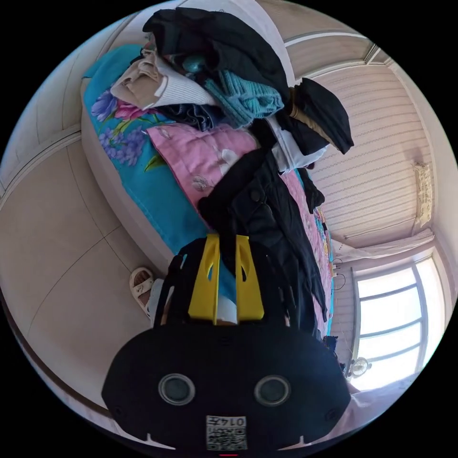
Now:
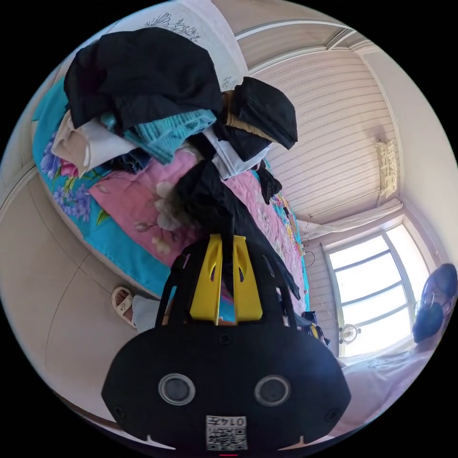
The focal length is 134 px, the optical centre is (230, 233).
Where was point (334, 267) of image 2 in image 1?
[360, 295]
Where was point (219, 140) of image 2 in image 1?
[282, 129]
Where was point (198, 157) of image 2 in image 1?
[258, 144]
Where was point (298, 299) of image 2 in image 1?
[324, 321]
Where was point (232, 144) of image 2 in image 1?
[294, 136]
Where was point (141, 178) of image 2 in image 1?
[207, 138]
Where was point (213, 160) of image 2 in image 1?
[273, 150]
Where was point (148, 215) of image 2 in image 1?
[209, 175]
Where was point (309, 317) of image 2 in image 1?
[330, 342]
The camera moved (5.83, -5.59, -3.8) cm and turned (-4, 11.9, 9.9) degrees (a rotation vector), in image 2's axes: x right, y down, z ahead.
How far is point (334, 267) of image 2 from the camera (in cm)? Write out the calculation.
Match in image 1: (360, 295)
Lens distortion: too large to triangulate
Depth by eye ≈ 173.9 cm
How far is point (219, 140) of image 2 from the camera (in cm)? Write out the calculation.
Match in image 1: (282, 129)
Lens distortion: too large to triangulate
Depth by eye ≈ 30.4 cm
